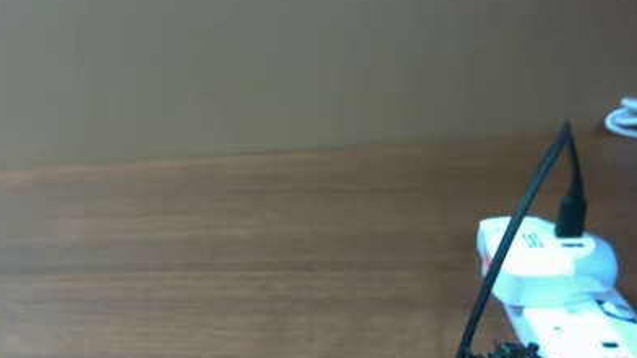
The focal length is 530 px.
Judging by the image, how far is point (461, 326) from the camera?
0.365 m

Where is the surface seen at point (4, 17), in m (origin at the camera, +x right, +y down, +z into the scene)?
(-0.356, -0.185, 0.546)

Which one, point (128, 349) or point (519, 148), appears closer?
point (128, 349)

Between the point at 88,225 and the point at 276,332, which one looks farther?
the point at 88,225

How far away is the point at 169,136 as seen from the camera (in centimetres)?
61.9

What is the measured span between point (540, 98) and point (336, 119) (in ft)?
0.724

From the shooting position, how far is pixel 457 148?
61.2cm

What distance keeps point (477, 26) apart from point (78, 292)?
1.542 ft

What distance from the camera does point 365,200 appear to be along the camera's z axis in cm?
51.8

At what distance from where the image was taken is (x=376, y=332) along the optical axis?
0.360 meters

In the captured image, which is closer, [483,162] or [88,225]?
[88,225]

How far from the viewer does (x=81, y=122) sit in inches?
23.89

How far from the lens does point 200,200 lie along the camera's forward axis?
1.748ft

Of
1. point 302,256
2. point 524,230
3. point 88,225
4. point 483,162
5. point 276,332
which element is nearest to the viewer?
point 276,332

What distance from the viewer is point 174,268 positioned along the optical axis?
1.412 ft

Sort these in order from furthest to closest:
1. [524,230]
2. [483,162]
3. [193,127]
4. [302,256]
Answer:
[193,127] → [483,162] → [302,256] → [524,230]

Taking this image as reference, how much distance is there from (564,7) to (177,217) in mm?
444

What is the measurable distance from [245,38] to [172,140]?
154mm

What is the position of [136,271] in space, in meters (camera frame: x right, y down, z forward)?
(-0.154, 0.078, 0.427)

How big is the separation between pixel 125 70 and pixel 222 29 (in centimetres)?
12.4

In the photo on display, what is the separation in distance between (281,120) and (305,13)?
0.407 ft

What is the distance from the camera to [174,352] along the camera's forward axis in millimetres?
346

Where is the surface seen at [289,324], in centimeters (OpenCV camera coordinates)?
(-2.2, 10.2, 36.9)
